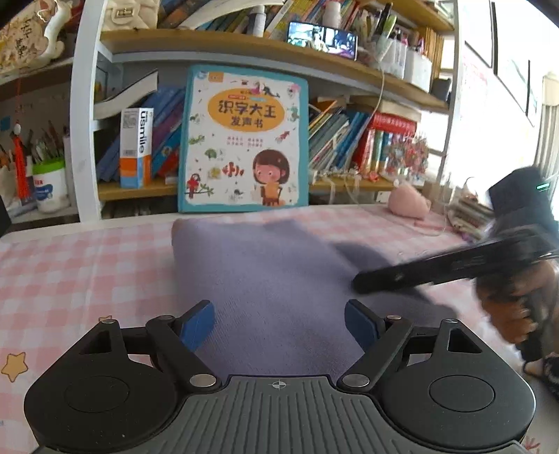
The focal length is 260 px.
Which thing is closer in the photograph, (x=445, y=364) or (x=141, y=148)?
(x=445, y=364)

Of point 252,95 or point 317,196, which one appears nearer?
point 252,95

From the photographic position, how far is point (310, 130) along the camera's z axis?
0.572 meters

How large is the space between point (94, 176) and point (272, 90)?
36.8 centimetres

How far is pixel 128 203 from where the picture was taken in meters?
0.459

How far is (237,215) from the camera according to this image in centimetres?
44.7

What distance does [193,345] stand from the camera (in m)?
0.099

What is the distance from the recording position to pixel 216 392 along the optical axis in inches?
2.16

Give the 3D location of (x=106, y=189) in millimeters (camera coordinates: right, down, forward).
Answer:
(-322, -95, 398)

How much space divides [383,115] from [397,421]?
0.761 metres

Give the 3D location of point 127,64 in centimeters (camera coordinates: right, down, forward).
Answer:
(-39.6, -45.5, 47.2)

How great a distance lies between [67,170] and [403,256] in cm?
63.1

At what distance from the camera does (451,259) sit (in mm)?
144

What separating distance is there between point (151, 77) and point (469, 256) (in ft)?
1.646

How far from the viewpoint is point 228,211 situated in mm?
455

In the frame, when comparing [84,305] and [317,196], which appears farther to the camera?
[317,196]

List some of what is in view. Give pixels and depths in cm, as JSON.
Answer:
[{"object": "picture book", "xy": [244, 139], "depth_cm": 44.9}, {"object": "pink checked tablecloth", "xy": [87, 265], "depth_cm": 26.2}]

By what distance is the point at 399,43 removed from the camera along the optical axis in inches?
17.25
